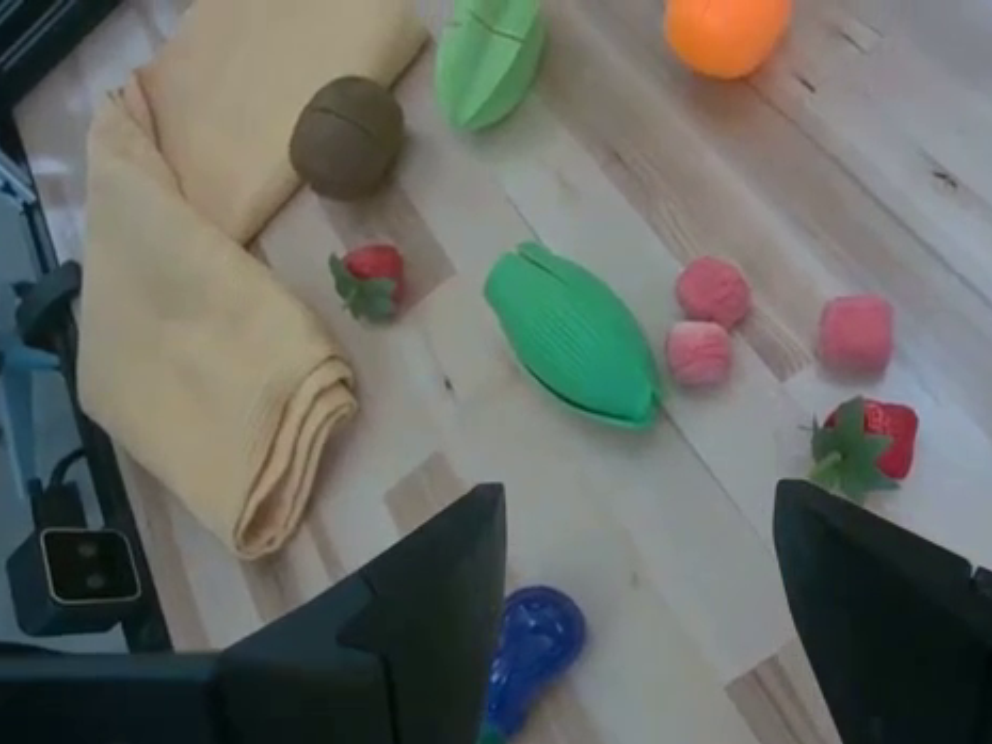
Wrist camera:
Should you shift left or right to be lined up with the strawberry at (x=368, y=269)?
Left
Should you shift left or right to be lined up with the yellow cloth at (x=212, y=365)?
Left
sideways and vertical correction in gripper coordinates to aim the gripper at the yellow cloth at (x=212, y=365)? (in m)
0.206 m left and 0.063 m down
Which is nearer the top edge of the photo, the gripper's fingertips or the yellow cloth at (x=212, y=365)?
The yellow cloth at (x=212, y=365)
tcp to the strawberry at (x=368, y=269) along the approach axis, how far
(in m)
Roughly 0.240 m
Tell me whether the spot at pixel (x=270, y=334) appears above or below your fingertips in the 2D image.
Above
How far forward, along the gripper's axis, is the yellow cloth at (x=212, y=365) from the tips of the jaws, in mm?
Roughly 254 mm
